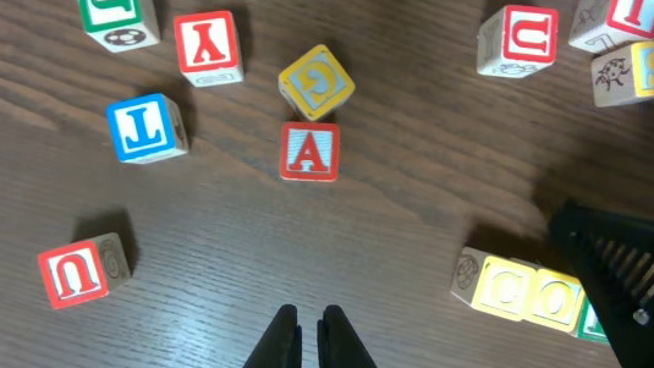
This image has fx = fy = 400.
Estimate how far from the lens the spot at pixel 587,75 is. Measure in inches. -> 10.0 inches, roughly.
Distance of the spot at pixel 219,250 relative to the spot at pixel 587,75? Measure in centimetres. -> Straight line: 25.1 centimetres.
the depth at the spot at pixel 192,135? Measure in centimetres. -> The depth is 23.1 centimetres.
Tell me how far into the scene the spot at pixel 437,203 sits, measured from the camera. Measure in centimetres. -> That's 24.6 centimetres.
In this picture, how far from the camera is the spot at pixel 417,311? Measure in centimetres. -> It's roughly 24.5 centimetres from the lens.
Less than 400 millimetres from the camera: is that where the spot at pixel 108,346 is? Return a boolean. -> true
